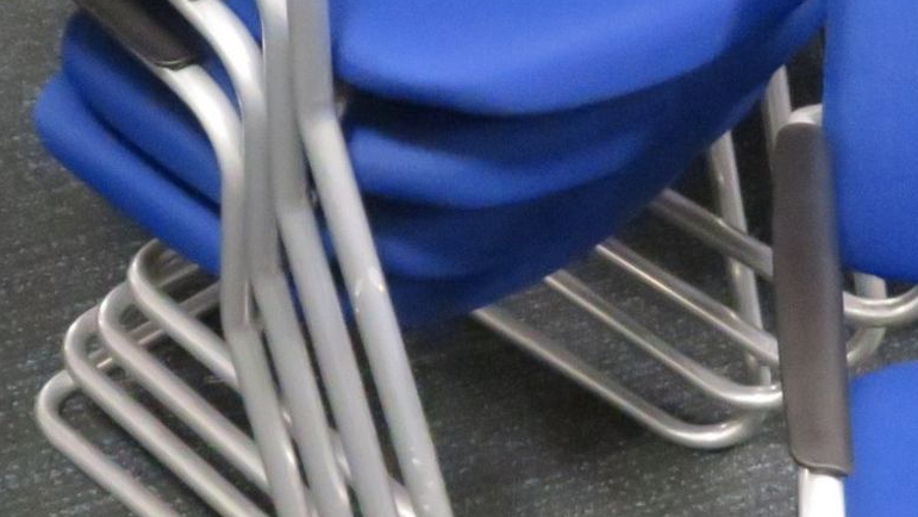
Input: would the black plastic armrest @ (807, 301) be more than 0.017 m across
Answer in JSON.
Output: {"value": true}
